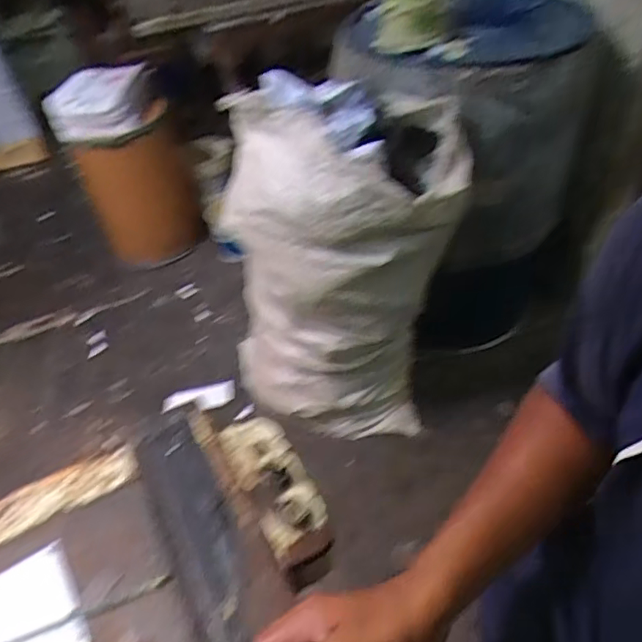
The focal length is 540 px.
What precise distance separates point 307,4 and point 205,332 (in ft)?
3.751

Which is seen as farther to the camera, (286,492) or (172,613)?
(286,492)

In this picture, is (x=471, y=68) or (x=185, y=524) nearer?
(x=185, y=524)

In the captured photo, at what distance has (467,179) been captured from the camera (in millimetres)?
1101

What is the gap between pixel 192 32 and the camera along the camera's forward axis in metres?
1.963

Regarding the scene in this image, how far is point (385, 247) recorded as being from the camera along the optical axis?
106.0cm

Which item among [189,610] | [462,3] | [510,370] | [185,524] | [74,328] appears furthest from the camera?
[74,328]

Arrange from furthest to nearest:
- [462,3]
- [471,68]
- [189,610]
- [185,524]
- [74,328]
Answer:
[74,328]
[462,3]
[471,68]
[185,524]
[189,610]

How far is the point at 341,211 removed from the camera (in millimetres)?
986

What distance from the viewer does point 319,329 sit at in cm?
123.0

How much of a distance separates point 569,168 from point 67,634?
1384mm

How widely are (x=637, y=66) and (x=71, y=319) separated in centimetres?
183.8

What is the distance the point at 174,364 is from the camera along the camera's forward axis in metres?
1.696

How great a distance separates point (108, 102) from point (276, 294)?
1156mm

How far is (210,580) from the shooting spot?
1.678 ft

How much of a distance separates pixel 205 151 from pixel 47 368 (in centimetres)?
133.2

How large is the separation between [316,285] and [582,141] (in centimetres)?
77.7

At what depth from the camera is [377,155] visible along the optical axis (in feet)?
3.228

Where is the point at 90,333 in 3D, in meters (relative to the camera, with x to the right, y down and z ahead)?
(-0.801, 0.045, 1.887)

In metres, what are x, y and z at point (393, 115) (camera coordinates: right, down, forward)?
(0.158, -0.445, 1.176)

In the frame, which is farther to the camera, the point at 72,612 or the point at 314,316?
the point at 314,316

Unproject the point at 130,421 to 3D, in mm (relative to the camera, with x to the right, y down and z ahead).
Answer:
(-588, 310, 1671)

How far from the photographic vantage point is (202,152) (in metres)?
2.695
